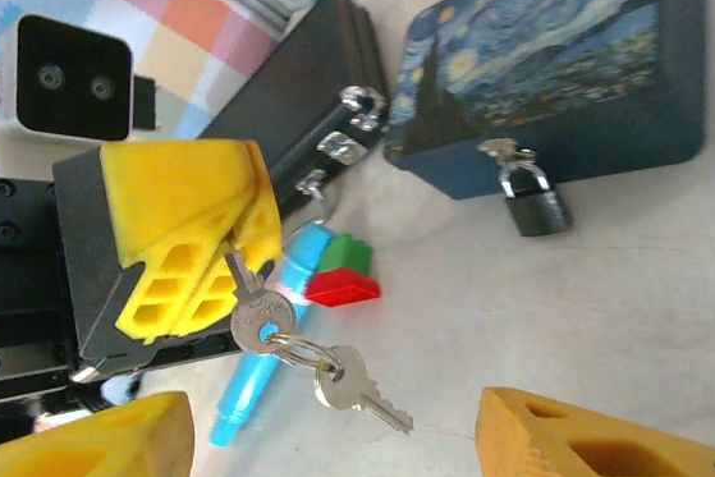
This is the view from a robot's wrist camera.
Q1. From the camera's viewpoint, is the gripper to the left of the blue painted tin at [536, 47]? Answer in JSON.
A1. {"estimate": true}

Q2. Looking at this photo, which direction (right or left) should the gripper shift to line up with the key? Answer in JSON.
A2. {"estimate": "left"}

Q3. I need the key at the padlock. Do I move it left or right in the picture? Answer in JSON.
A3. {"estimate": "right"}

Q4. To be at the padlock, must the key go farther from the camera or closer to it? Answer in JSON.
A4. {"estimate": "farther"}

Q5. If someone slid the blue painted tin at [536, 47] over to the padlock, would it travel up or down in the frame? Answer in JSON.
A5. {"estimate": "down"}

Q6. If the robot picked up the key, which way would it have to carry it in the image to reach the blue painted tin at [536, 47], down or up? Answer in JSON.
A6. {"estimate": "up"}

